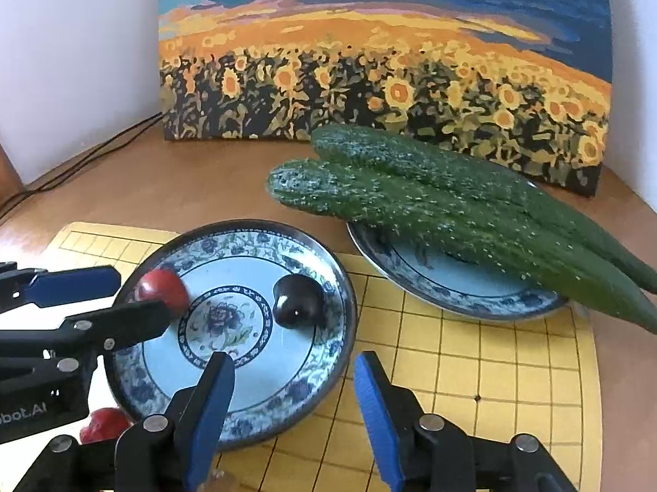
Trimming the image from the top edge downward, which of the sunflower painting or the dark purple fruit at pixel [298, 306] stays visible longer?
the dark purple fruit

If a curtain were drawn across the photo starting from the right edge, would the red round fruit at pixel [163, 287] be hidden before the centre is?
no

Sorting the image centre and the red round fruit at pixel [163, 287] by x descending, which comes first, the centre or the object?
the centre

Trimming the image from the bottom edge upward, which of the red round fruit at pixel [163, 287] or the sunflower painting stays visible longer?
the sunflower painting

